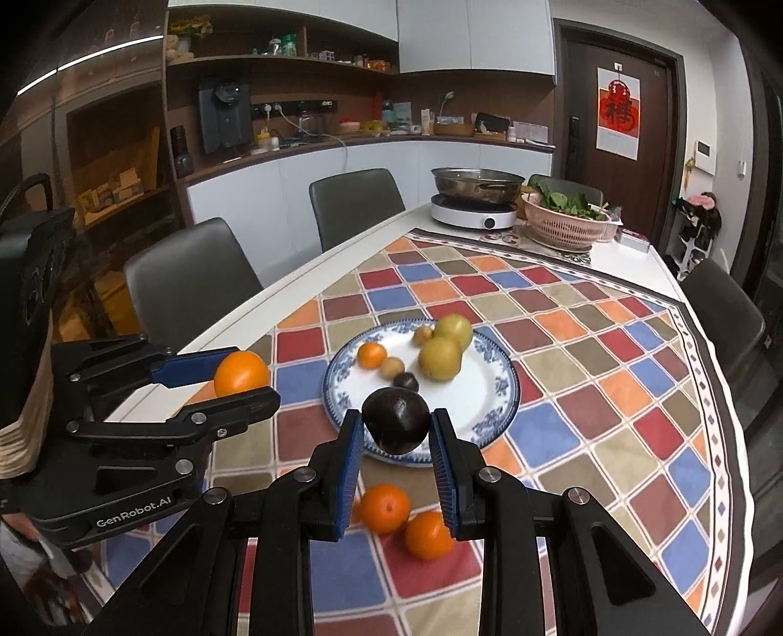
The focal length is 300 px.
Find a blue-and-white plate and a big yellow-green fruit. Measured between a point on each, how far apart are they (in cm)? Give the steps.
Blue-and-white plate: pixel (479, 400), depth: about 31.0 cm
Big yellow-green fruit: pixel (439, 356), depth: about 31.6 cm
Difference in the image plane: about 6.5 cm
Depth difference = 31.6 - 31.0 = 0.6 cm
Distance = sqrt(difference in the image plane^2 + depth difference^2) = sqrt(6.5^2 + 0.6^2) = 6.5 cm
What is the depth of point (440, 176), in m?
0.732
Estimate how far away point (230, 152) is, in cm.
105.8
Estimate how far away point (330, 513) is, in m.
0.065
